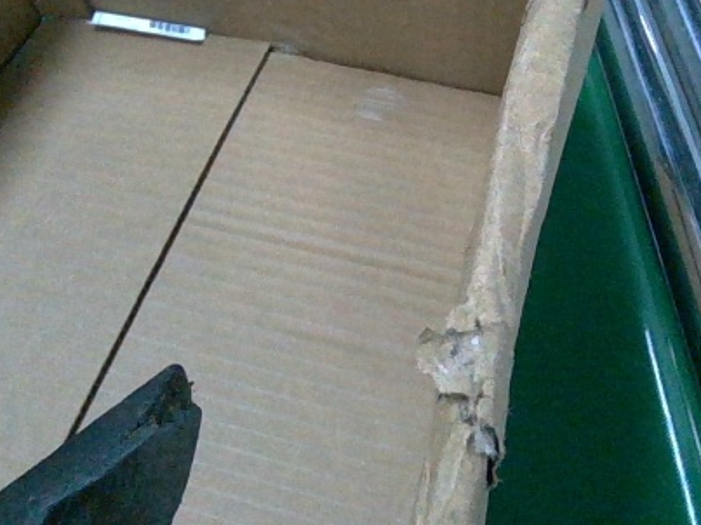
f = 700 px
[request] Tell me how far into the scene pixel column 310, row 35 sits, measured from the camera. [metres]
[reply] 0.357
[request] Which object, pixel column 4, row 54 or pixel column 583, row 468, has more distance to the camera?
[reply] pixel column 4, row 54
[request] Pixel column 425, row 496 is it farther from camera than pixel column 9, row 445? Return a boolean.
[reply] false
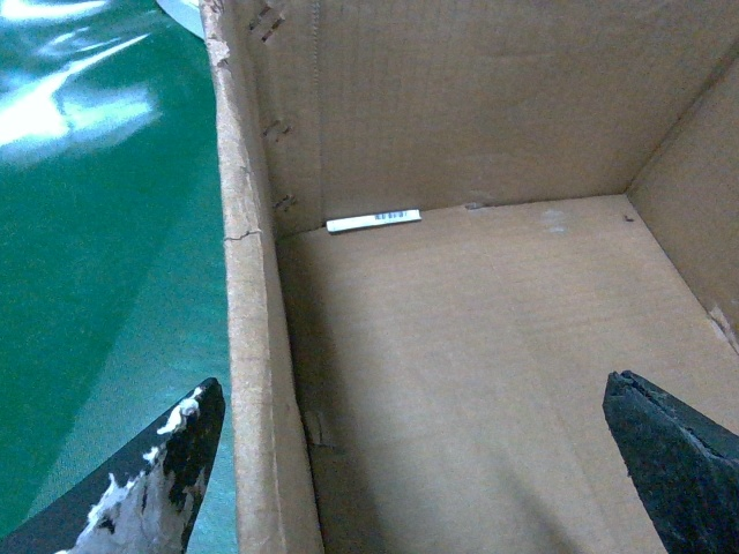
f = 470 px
[request] Tell me how far into the scene pixel column 671, row 39 sits, measured from the camera. [metres]
[reply] 0.268
[request] Which object, pixel column 179, row 170 or pixel column 290, row 254, has more distance to the camera?
[reply] pixel column 179, row 170
[request] Pixel column 351, row 92 is it farther from camera than pixel column 207, row 271? Return a boolean.
[reply] false
